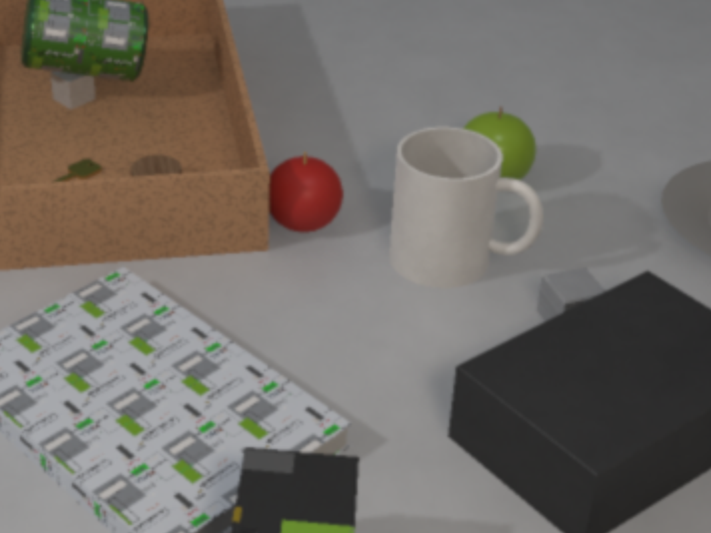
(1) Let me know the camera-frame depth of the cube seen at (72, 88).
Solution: Looks like 118.9 cm.
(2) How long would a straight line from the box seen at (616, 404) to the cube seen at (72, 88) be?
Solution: Roughly 61.7 cm.
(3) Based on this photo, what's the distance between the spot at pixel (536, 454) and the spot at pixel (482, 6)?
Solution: It's about 73.2 cm.
